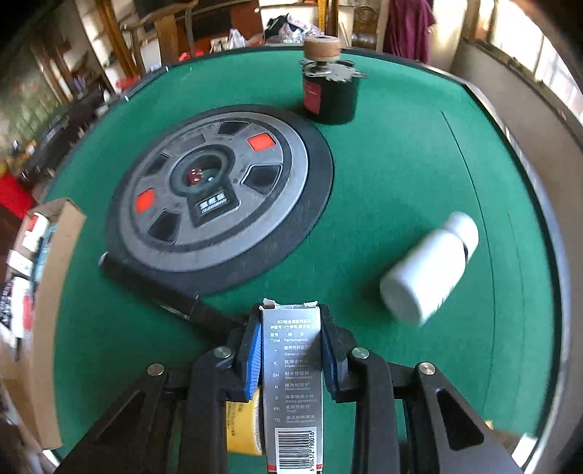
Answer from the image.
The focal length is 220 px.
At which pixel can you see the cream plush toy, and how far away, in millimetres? There isn't a cream plush toy in this view.
Which one is deeper in the image, the point at 111,168 or the point at 178,85? Reply in plain English. Comparing the point at 178,85 with the point at 111,168, the object at greater depth is the point at 178,85.
I need to know which of the point at 146,224 and the grey glue box is farther from the camera. Reply in plain English. From the camera's viewpoint, the farther of the point at 146,224 and the grey glue box is the point at 146,224.
